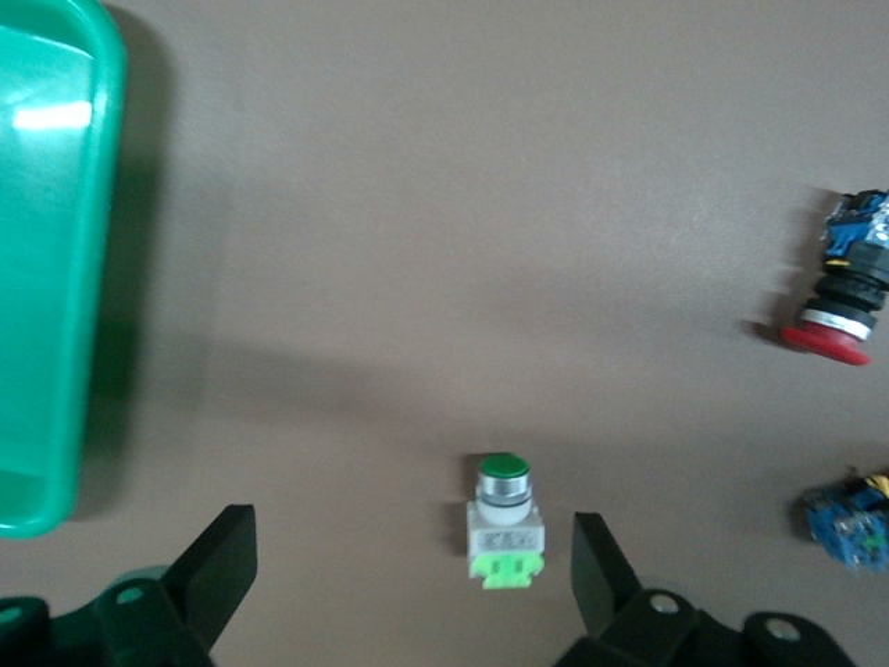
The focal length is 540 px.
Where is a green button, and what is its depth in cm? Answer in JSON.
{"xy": [504, 466], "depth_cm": 27.1}
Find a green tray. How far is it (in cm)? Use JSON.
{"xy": [63, 59], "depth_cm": 23.4}
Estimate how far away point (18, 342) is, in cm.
26.1
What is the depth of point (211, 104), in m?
0.241
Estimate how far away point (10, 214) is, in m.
0.248
